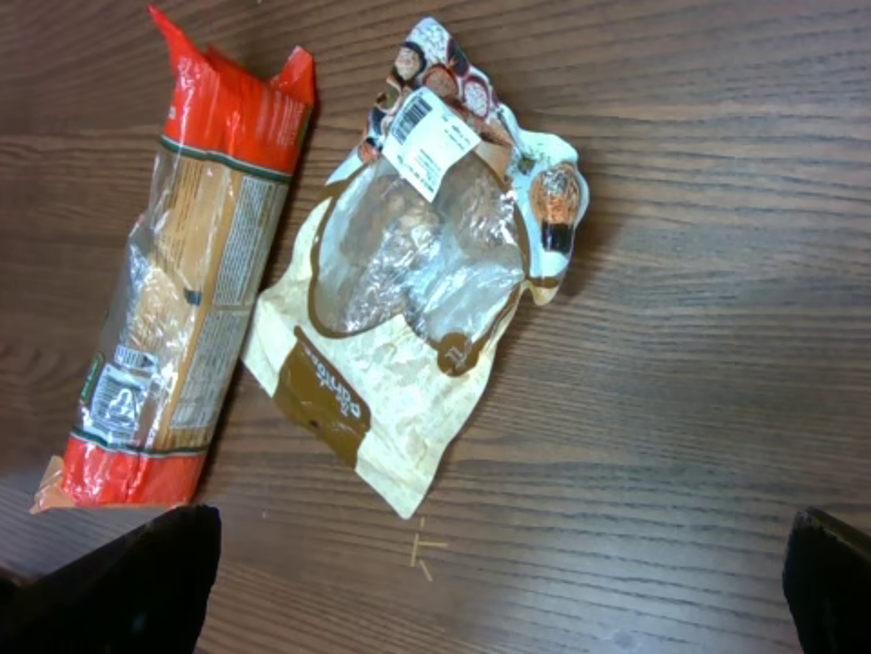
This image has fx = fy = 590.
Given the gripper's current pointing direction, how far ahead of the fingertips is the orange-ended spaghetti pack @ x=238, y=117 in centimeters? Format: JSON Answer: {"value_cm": 24.4}
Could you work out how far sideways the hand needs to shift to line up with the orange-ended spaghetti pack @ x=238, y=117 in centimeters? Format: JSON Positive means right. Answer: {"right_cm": -13.4}
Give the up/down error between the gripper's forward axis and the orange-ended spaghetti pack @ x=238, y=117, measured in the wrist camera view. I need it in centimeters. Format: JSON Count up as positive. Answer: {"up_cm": 4.3}
